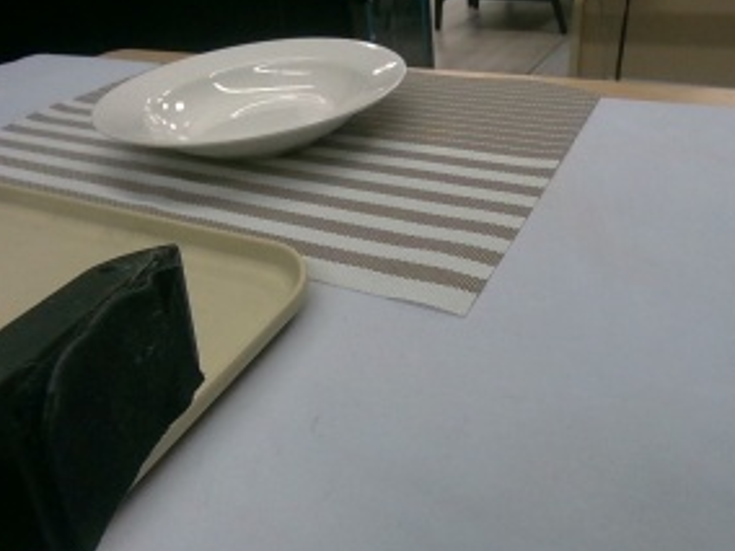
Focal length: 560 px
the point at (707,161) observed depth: 31 cm
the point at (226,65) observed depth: 47 cm
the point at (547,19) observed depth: 342 cm
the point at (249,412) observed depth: 21 cm
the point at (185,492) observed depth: 19 cm
